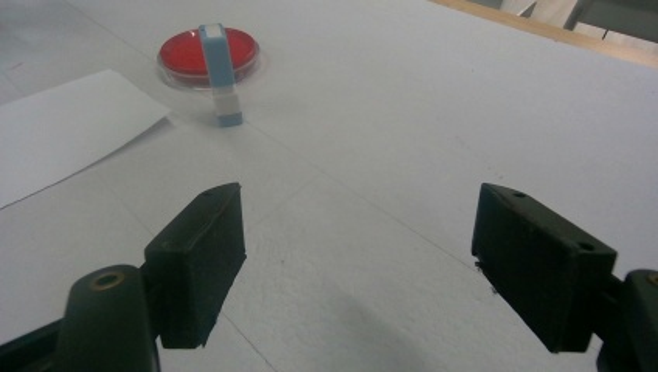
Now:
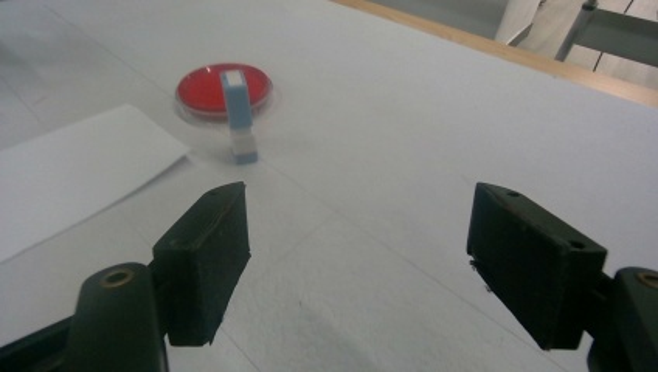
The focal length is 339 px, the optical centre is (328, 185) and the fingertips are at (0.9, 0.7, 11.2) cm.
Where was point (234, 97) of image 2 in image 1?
[212, 50]
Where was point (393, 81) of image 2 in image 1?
[387, 45]
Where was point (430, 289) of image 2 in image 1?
[420, 247]
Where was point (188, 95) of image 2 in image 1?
[171, 59]
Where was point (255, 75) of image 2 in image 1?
[240, 38]
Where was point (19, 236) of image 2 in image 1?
out of view
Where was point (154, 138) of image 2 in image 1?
[134, 102]
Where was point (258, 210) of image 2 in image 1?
[241, 170]
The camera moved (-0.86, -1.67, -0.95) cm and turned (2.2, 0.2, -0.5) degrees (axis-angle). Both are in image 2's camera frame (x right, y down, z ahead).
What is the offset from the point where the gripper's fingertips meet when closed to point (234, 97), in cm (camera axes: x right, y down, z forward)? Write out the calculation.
In image 1: (212, 50)
Lens distortion: small
Corrected for the turn = (212, 50) rotated by (-2.2, -0.2, 0.5) degrees = (213, 64)
Shift in y = 64 − 97 = -33 px
Pixels from centre = 64 − 185 = -121 px
Depth = (focal length × move down − pixels from centre × move ahead) ÷ shift = (339 × (-1.67) − (-121) × (-0.95)) ÷ (-33) = (-566.13 − 114.95) ÷ (-33) = -681.08 ÷ (-33) = 20.6 cm
Right of the camera = (x − centre x) × depth ÷ focal length = (234 − 328) × 20.6 ÷ 339 = -5.7 cm
Down from the camera = (y − centre y) × depth ÷ focal length = (97 − 185) × 20.6 ÷ 339 = -5.3 cm
From the fingertips = (right, down, depth) − fingertips = (-5.7, -5.3, 20.6) − (0.9, 0.7, 11.2) = (-6.6, -6.0, 9.4) cm
Between the fingers? no
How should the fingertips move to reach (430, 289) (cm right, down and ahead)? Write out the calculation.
In image 1: (420, 247)
Lens distortion: small
Corrected for the turn = (420, 247) rotated by (-2.2, -0.2, 0.5) degrees = (419, 261)
Shift in y = 261 − 289 = -28 px
Pixels from centre = 261 − 185 = 76 px
Depth = (focal length × move down − pixels from centre × move ahead) ÷ shift = (339 × (-1.67) − 76 × (-0.95)) ÷ (-28) = (-566.13 − (-72.2)) ÷ (-28) = -493.93 ÷ (-28) = 17.6 cm
Right of the camera = (x − centre x) × depth ÷ focal length = (430 − 328) × 17.6 ÷ 339 = 5.3 cm
Down from the camera = (y − centre y) × depth ÷ focal length = (289 − 185) × 17.6 ÷ 339 = 5.4 cm
From the fingertips = (right, down, depth) − fingertips = (5.3, 5.4, 17.6) − (0.9, 0.7, 11.2) = (4.4, 4.7, 6.4) cm
Between the fingers? no
